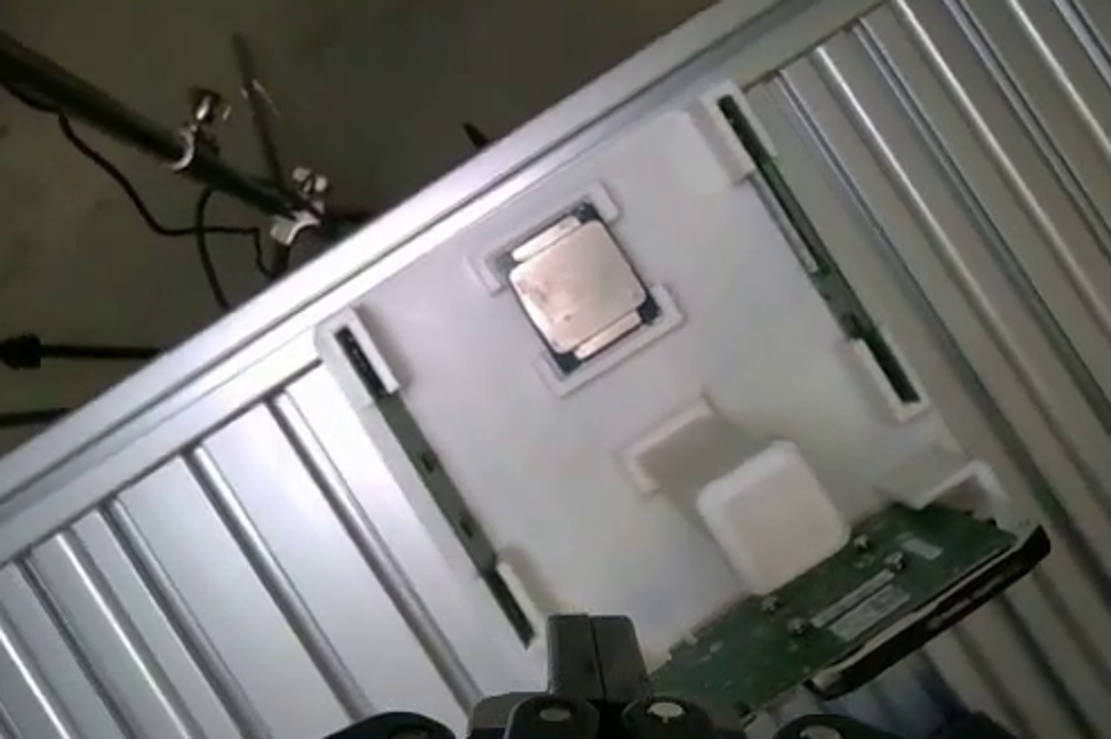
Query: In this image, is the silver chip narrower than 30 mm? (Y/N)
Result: N
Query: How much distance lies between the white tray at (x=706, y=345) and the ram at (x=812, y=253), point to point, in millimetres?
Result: 54 mm
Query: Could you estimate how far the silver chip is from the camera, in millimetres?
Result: 338 mm
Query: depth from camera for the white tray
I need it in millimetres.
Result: 350 mm
